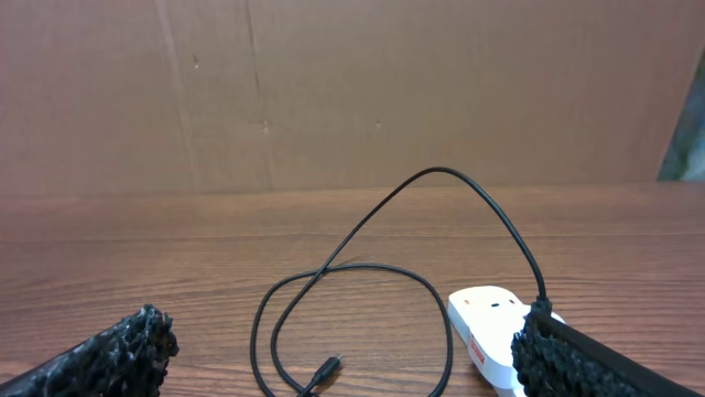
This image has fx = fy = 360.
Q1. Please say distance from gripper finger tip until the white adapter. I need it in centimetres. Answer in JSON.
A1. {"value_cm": 26.4}

